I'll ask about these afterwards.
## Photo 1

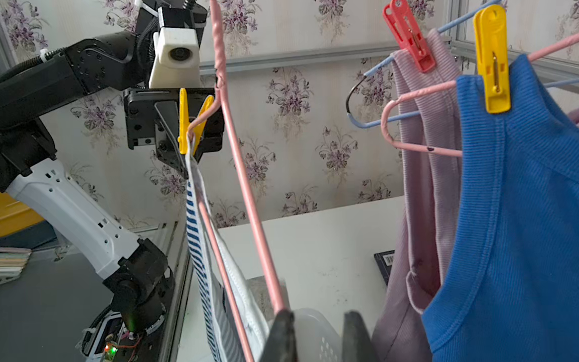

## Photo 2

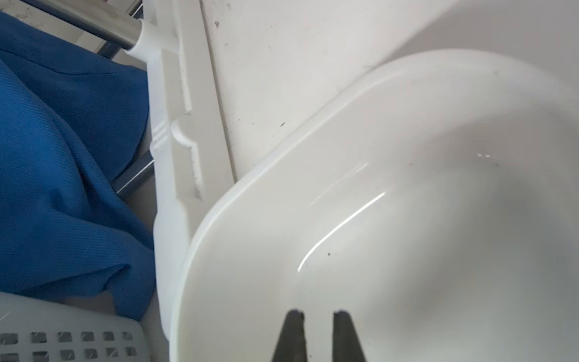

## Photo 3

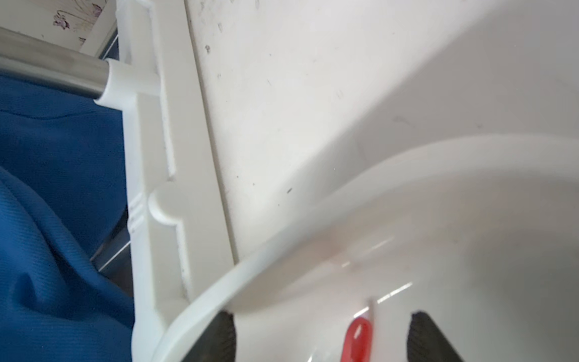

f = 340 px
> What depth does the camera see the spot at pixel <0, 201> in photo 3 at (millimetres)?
202 mm.
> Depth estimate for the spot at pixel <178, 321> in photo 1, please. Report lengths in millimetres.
691 mm.
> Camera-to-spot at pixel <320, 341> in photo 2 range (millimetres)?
176 mm.
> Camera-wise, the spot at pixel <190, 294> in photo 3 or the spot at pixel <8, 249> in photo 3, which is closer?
The spot at pixel <190, 294> in photo 3.
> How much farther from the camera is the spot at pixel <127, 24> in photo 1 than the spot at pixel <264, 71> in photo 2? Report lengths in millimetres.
498 mm.
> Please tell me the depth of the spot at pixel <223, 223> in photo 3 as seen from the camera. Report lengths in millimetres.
195 mm.
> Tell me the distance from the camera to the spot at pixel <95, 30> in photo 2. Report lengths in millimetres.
230 mm.
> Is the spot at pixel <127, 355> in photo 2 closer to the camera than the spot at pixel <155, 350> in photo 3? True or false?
False.
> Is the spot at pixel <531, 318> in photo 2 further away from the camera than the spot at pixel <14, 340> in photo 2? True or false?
False.
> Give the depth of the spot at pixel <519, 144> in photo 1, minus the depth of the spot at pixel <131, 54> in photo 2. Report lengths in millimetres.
-47 mm.
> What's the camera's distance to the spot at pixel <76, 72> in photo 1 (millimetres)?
444 mm.
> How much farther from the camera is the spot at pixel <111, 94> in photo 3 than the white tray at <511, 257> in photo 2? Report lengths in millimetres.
71 mm.
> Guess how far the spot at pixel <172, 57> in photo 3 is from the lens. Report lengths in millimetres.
228 mm.
